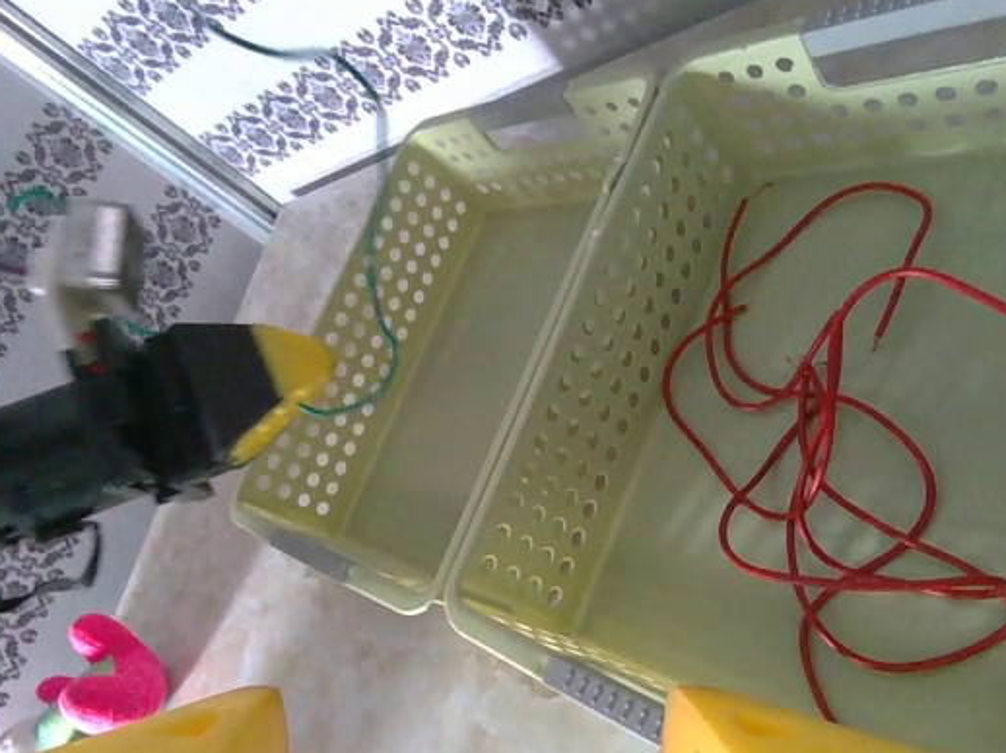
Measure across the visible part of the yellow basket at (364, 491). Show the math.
True span ~ 29.2 cm
Edges: (326, 571), (527, 102)
Apparent span = sqrt((527 - 326)**2 + (571 - 102)**2) = 510 px
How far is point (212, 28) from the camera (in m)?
0.66
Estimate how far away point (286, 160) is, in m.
0.81
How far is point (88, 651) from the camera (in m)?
0.58
